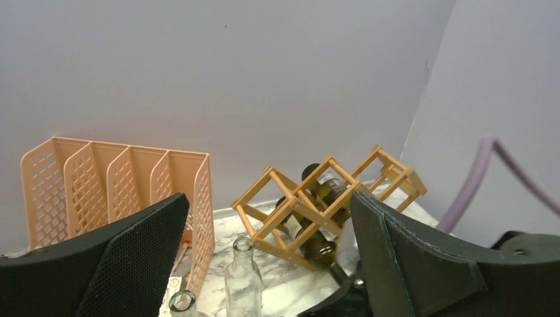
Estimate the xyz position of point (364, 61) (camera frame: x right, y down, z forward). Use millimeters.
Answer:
(217, -267, 755)

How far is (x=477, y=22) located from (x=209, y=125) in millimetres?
733

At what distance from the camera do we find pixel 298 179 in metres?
0.890

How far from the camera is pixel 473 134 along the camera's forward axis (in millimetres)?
779

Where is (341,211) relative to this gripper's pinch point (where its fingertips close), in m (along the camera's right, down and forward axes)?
(0.135, 0.088, 0.473)

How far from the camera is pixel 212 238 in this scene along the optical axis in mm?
685

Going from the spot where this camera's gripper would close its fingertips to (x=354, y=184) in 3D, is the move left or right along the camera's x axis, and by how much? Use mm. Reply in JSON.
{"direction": "right", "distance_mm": 157}

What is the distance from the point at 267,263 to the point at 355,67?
55.1 centimetres

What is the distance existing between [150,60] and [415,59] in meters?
0.699

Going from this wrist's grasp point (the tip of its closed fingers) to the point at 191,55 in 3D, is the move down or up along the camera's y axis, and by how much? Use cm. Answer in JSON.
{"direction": "up", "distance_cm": 23.9}

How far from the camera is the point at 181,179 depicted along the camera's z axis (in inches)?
23.77

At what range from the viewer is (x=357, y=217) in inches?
5.38

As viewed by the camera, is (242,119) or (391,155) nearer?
(242,119)

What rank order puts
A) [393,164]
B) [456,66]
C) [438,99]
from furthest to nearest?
[438,99] → [456,66] → [393,164]

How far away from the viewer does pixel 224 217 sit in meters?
0.807

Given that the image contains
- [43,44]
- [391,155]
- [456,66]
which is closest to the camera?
[43,44]

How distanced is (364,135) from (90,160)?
0.729 meters

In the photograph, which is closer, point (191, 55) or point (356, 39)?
point (191, 55)

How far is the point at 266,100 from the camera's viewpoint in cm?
70.6

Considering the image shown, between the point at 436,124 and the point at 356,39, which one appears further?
the point at 436,124

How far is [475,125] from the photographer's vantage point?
0.771m

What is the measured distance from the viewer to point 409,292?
8.4cm

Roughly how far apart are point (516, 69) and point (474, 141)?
200 mm

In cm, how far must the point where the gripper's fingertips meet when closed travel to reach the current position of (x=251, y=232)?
42.3

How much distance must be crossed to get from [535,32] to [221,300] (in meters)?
0.895

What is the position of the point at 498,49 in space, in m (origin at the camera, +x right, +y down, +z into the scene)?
(0.528, -0.275, 0.693)

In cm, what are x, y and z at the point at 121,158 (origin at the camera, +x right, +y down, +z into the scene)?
(-30.9, -0.6, 54.4)
